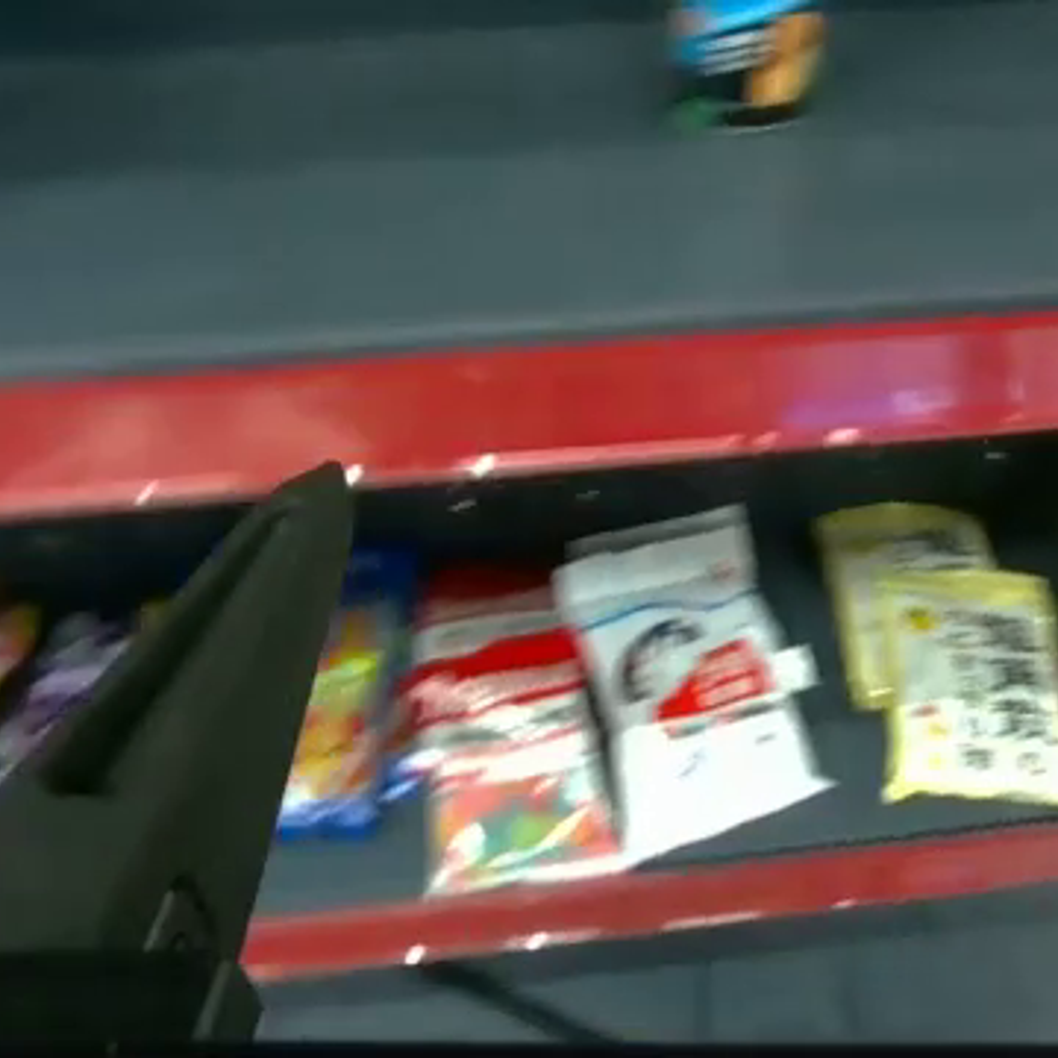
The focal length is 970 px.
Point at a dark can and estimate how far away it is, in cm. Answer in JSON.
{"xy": [733, 98], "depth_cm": 40.9}
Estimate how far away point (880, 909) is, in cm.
99.0
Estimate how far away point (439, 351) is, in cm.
31.2
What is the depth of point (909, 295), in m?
0.32
